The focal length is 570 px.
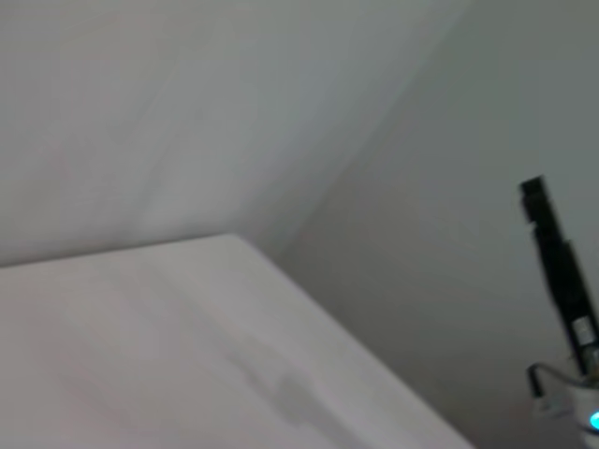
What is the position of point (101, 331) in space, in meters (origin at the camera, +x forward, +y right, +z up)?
(0.467, -0.156, -0.085)

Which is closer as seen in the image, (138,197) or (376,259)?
(138,197)

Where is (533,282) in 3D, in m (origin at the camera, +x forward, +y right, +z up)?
(0.924, 0.387, -0.090)

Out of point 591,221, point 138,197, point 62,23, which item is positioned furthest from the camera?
point 591,221

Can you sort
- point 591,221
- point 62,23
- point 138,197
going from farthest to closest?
1. point 591,221
2. point 138,197
3. point 62,23

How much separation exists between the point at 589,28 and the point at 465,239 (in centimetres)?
36.6

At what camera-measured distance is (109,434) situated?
387 mm

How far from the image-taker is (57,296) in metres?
0.47

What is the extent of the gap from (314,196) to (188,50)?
0.56 m

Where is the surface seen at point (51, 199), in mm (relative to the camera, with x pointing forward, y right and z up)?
(470, -198, 22)

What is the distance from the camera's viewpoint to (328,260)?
1.06m

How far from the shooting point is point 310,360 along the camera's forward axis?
25.12 inches

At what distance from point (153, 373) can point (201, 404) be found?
0.154ft

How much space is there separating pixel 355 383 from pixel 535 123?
516mm

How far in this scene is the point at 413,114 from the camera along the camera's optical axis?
971mm

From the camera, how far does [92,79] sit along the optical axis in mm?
413

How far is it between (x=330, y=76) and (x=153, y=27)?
13.19 inches

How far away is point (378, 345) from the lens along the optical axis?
3.416 feet

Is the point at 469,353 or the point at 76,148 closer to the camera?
the point at 76,148

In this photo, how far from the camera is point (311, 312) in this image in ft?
2.44

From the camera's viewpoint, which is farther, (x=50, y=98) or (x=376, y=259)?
(x=376, y=259)

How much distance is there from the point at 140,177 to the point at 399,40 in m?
0.46

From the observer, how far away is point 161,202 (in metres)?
0.61
